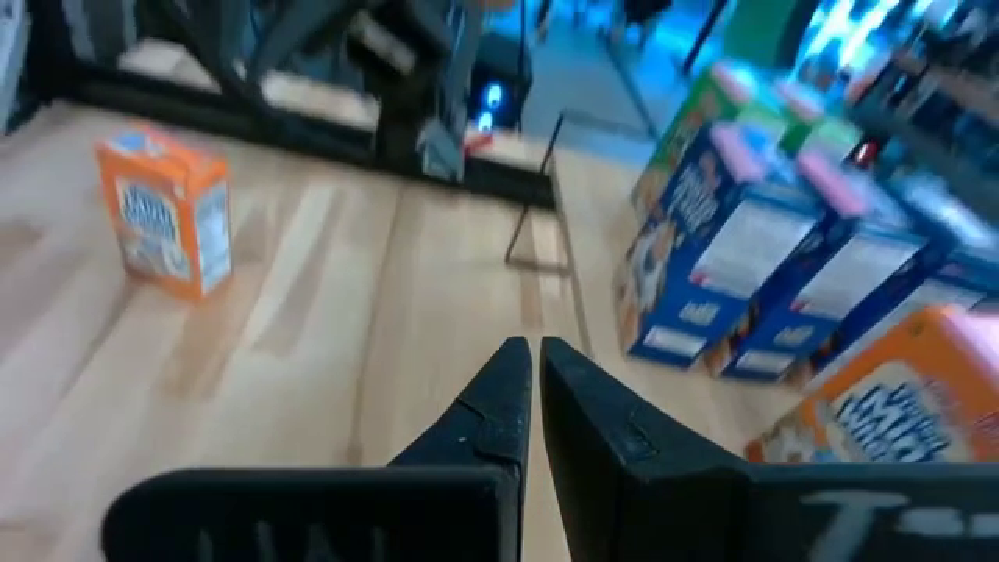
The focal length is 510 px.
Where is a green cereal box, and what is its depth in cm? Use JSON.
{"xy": [729, 96], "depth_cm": 33.2}
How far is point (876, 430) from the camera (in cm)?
20.3
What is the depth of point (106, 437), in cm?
32.5
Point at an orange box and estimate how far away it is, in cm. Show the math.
Pixel: (164, 181)
Opposite edges: (110, 216), (229, 211)
Apparent size = √((229 − 110)² + (216 − 211)²) = 119 px
True size ≈ 8.5 cm
Distance = focal length × true size / apparent size = 510 × 8.5 / 119 = 36.4 cm
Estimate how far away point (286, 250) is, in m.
0.491
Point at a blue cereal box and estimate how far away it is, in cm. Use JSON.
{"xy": [734, 217], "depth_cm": 23.1}
